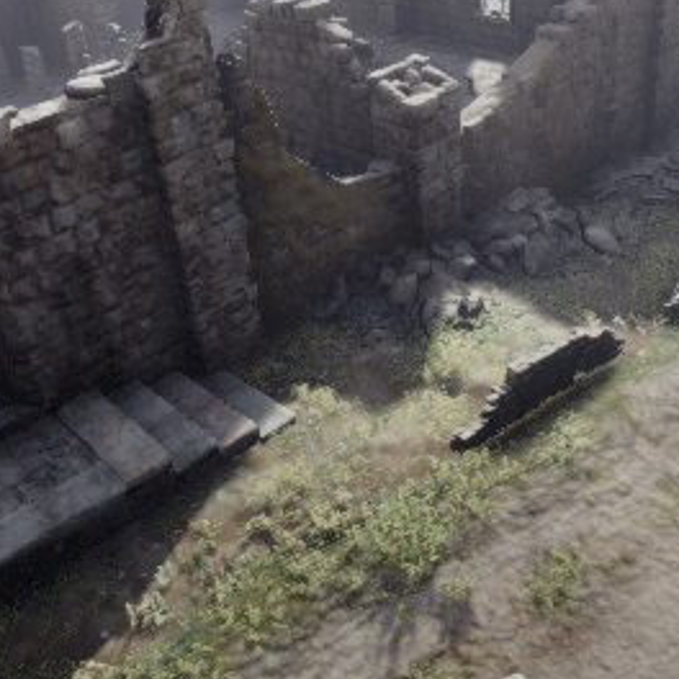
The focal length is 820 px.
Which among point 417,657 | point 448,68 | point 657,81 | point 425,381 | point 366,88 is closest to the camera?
point 417,657

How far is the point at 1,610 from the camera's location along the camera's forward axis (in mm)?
11550

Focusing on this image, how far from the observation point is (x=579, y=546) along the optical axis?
1154 centimetres

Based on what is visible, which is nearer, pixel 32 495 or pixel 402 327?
pixel 32 495

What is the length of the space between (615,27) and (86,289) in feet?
49.4

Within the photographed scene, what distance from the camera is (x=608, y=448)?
42.4 feet

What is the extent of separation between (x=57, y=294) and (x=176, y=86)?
3725 millimetres

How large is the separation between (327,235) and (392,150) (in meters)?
2.44

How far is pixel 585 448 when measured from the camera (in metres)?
13.0

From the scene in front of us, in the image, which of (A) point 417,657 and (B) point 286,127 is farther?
(B) point 286,127

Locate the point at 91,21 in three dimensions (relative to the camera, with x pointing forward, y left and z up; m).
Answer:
(25.88, 8.23, 10.57)

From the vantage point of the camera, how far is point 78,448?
13.1 metres

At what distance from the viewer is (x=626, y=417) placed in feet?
44.2

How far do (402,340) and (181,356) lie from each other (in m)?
4.10

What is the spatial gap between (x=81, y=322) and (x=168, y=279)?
1605 millimetres

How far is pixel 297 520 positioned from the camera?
12494 mm

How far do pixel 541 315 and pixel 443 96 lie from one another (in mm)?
4814

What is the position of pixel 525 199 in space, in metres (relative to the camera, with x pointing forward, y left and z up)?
(19.10, -4.41, 3.39)

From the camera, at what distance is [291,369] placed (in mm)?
15417

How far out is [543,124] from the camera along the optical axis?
1967cm

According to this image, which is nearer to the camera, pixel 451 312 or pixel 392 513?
pixel 392 513

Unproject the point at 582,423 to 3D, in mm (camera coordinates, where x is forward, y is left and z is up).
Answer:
(13508, -3873, -1214)

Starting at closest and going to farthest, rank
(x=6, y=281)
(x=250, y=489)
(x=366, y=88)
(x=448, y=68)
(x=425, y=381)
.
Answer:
(x=6, y=281) < (x=250, y=489) < (x=425, y=381) < (x=366, y=88) < (x=448, y=68)
